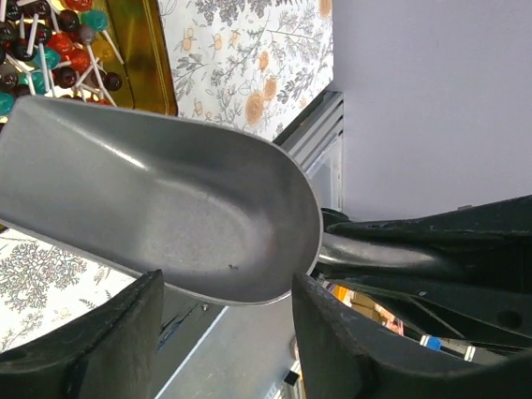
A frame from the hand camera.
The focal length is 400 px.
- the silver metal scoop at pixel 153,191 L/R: left
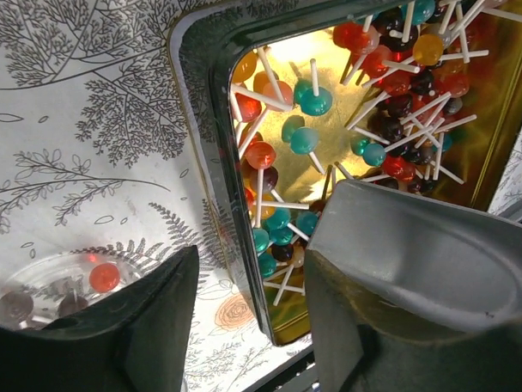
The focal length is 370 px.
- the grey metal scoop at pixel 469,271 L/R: right
